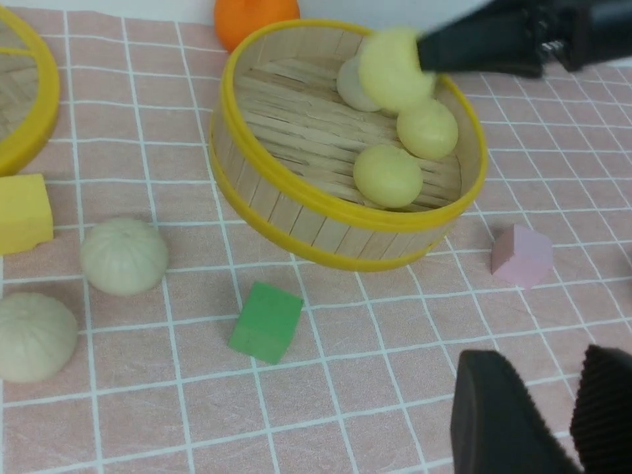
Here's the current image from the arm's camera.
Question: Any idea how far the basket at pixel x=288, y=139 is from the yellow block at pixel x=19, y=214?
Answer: 200 mm.

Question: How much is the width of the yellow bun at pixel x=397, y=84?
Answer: 42 mm.

